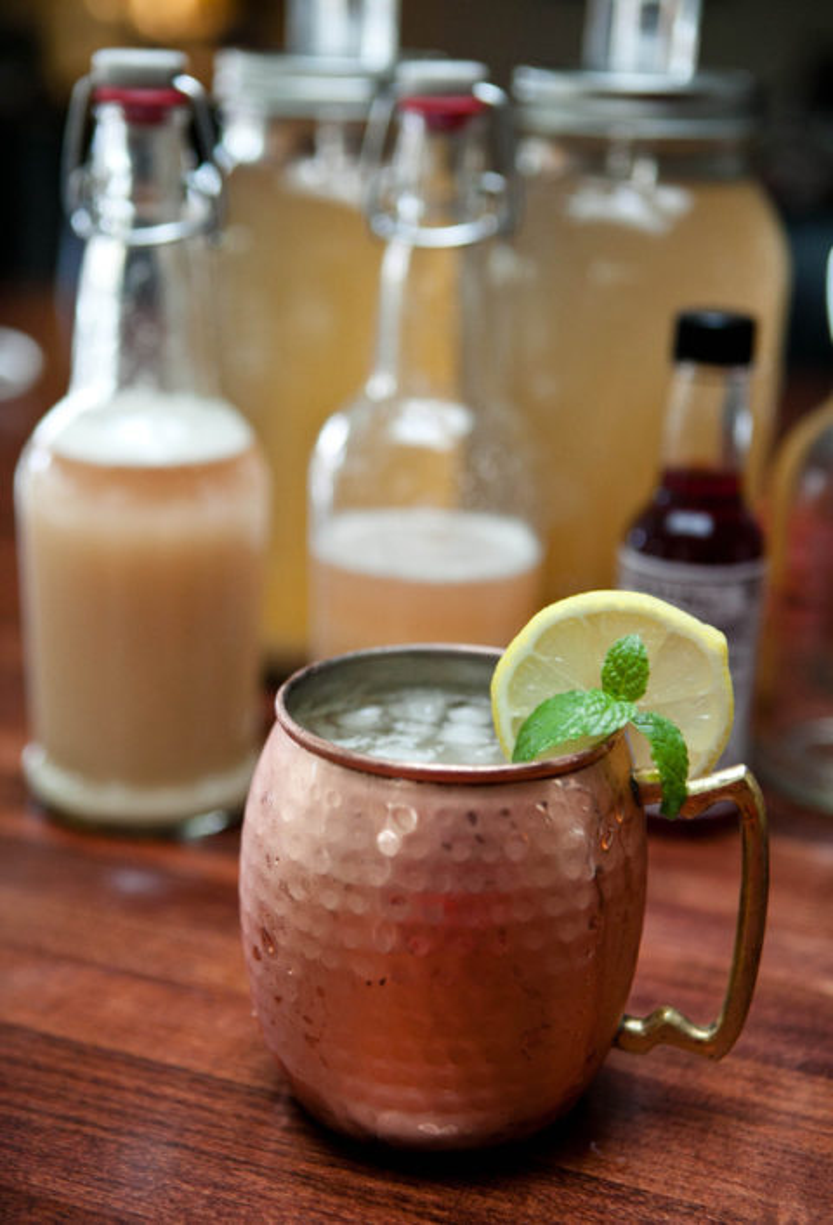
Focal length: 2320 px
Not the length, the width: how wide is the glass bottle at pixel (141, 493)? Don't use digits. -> eight centimetres
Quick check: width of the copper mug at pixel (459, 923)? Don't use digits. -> thirteen centimetres
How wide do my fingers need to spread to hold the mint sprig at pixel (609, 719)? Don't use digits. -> four centimetres
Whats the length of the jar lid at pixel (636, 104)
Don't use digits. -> nine centimetres
